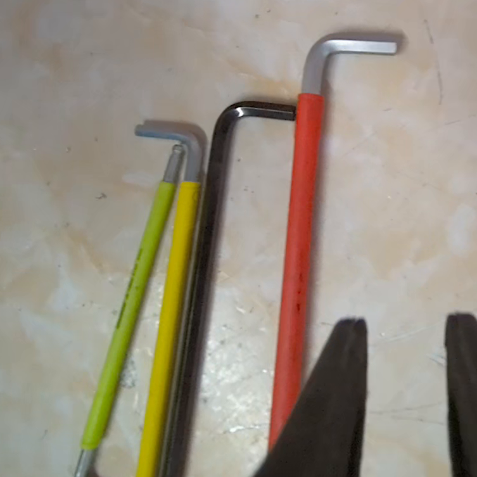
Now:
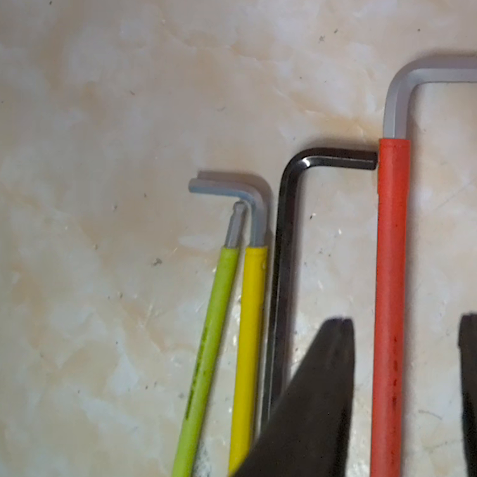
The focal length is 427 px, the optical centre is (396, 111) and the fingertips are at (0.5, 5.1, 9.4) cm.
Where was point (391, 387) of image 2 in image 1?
[295, 295]
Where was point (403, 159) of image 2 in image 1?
[316, 111]
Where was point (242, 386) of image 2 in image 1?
[169, 302]
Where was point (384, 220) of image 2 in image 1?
[297, 159]
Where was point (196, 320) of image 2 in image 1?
[133, 245]
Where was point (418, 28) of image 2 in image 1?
[335, 11]
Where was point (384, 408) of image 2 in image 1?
[289, 315]
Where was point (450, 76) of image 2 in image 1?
[358, 47]
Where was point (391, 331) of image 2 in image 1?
[299, 253]
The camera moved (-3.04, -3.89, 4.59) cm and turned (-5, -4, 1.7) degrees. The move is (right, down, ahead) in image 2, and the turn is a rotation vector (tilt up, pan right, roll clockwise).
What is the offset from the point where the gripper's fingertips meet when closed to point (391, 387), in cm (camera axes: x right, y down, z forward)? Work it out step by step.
Same point in image 1: (295, 295)
Lens distortion: small
Corrected for the turn = (295, 295) rotated by (5, 4, -1.7) degrees = (333, 253)
Disparity in y = 253 - 387 = -134 px
Pixels from centre = 253 - 111 = 142 px
Depth = (focal length * move down - pixels from centre * move ahead) / disparity = (427 * (-3.89) - 142 * 4.59) / (-134) = (-1661.03 - 651.78) / (-134) = -2312.81 / (-134) = 17.3 cm
Right of the camera ~ -0.2 cm
Down from the camera ~ 10.5 cm
From the fingertips = (right, down, depth) - fingertips = (-0.2, 10.5, 17.3) - (0.5, 5.1, 9.4) = (-0.7, 5.4, 7.9) cm
Between the fingers? no
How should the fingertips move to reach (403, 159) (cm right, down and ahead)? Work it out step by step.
Same point in image 1: (316, 111)
Lens distortion: small
Corrected for the turn = (316, 111) rotated by (5, 4, -1.7) degrees = (346, 76)
Disparity in y = 76 - 159 = -83 px
Pixels from centre = 76 - 111 = -35 px
Depth = (focal length * move down - pixels from centre * move ahead) / disparity = (427 * (-3.89) - (-35) * 4.59) / (-83) = (-1661.03 - (-160.65)) / (-83) = -1500.38 / (-83) = 18.1 cm
Right of the camera = (x - centre x) * depth / focal length = (403 - 396) * 18.1 / 427 = 0.3 cm
Down from the camera = (y - centre y) * depth / focal length = (159 - 111) * 18.1 / 427 = 2.0 cm
From the fingertips = (right, down, depth) - fingertips = (0.3, 2.0, 18.1) - (0.5, 5.1, 9.4) = (-0.2, -3.1, 8.7) cm
Between the fingers? no
